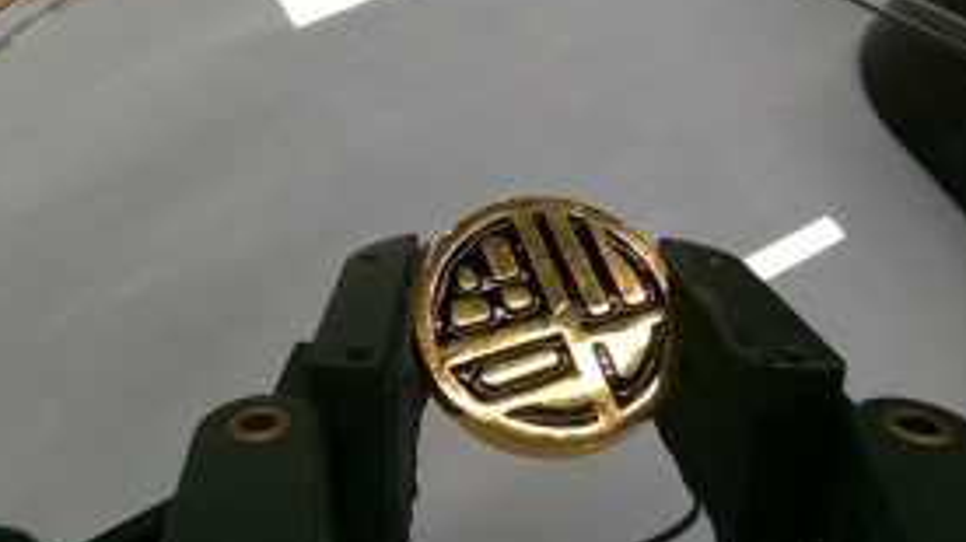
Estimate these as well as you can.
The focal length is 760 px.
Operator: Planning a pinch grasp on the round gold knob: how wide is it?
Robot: The round gold knob: about 28 millimeters.
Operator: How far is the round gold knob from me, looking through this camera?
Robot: The camera is 81 millimeters from the round gold knob.
